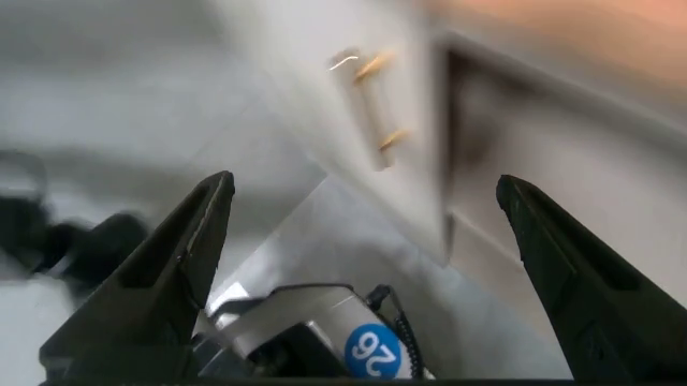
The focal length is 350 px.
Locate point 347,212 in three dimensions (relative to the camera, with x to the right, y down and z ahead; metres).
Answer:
(0.012, 0.058, 0.944)

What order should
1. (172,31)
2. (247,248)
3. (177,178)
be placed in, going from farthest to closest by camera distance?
(247,248)
(177,178)
(172,31)

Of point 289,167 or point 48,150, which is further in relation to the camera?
point 289,167

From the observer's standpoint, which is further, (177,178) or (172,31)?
(177,178)

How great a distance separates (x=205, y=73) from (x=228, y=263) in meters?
0.560

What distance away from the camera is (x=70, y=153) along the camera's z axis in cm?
50.9

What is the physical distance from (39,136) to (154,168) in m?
0.166

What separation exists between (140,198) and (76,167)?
0.123 meters

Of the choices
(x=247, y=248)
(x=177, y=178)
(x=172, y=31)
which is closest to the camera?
(x=172, y=31)

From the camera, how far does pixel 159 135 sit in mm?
572

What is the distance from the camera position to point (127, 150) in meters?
0.559

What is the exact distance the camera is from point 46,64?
419mm

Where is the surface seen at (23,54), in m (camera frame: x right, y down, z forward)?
(-0.366, -0.157, 0.400)

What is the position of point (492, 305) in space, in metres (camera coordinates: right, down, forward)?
(0.321, 0.245, 0.754)

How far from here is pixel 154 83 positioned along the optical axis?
1.667 ft

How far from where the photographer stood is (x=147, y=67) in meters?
0.487

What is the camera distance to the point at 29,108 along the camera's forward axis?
441mm

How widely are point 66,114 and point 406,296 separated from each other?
71.9 centimetres

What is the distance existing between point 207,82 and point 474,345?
2.373ft

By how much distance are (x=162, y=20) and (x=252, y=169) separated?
36.9 cm

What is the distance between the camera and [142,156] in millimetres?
580

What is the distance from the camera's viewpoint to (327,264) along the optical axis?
90.9 centimetres

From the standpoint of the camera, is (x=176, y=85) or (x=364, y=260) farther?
(x=364, y=260)
